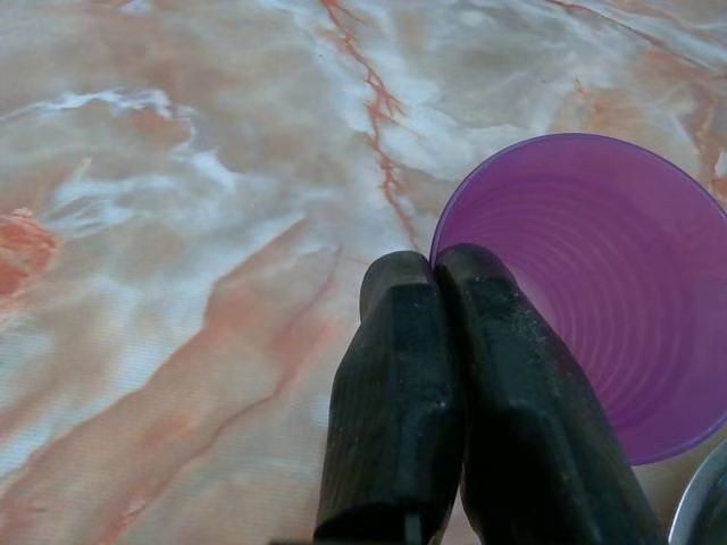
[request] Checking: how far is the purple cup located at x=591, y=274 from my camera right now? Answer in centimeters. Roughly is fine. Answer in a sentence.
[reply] From where the picture was taken, the purple cup located at x=591, y=274 is about 14 centimeters away.
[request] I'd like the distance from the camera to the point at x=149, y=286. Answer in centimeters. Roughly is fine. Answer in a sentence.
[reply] Seen from the camera, the point at x=149, y=286 lies at a depth of 18 centimeters.
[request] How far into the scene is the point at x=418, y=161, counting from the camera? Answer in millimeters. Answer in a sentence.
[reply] From the lens, the point at x=418, y=161 is about 245 millimeters away.
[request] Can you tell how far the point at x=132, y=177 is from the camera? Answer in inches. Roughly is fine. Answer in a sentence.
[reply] Relative to the camera, the point at x=132, y=177 sits at a depth of 8 inches.
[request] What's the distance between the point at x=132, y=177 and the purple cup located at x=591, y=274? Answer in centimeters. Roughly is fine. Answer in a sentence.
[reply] The point at x=132, y=177 and the purple cup located at x=591, y=274 sit about 19 centimeters from each other.
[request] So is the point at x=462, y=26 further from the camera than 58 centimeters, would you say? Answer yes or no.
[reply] no
